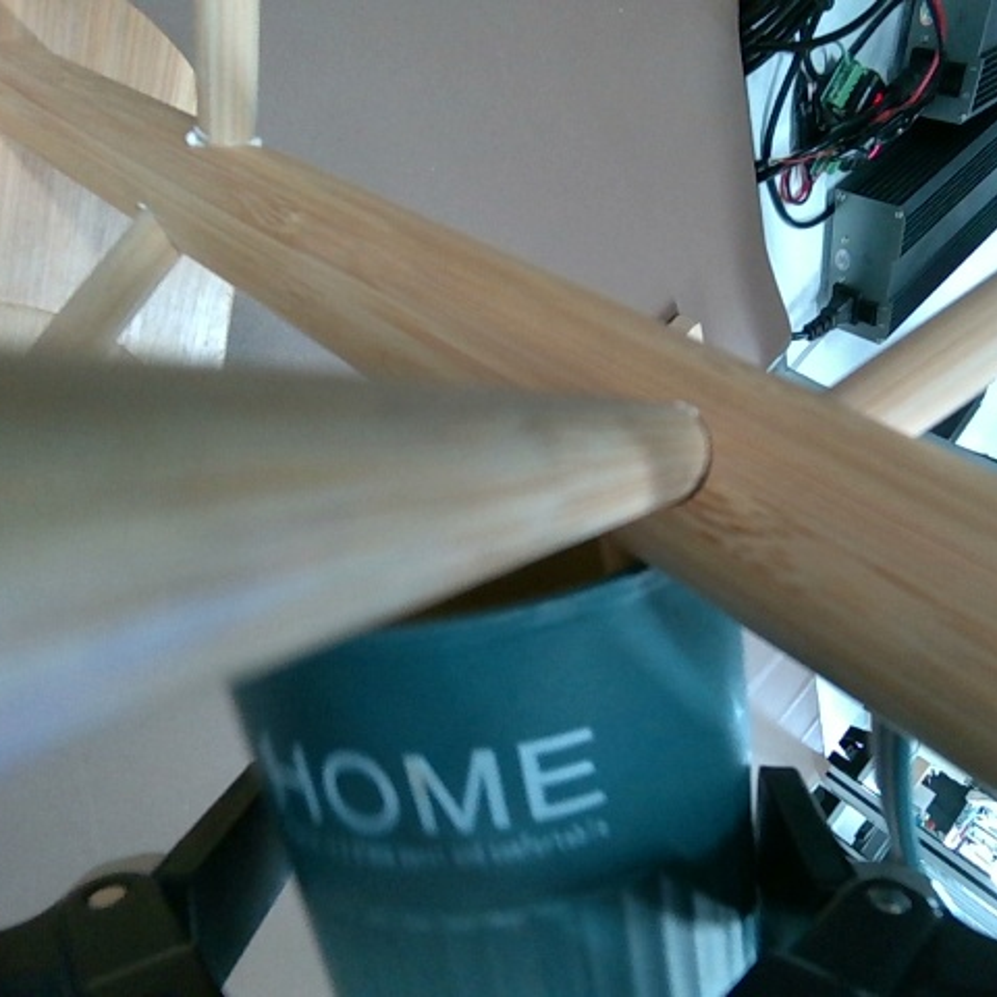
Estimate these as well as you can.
Needed: the hand-frame displacement taking the fingertips to the cup seen at x=464, y=779. I need it in centimetres. A rough figure will do. Return JSON. Use signs: + is right and up and forward.
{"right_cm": 0, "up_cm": 4, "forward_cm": -7}
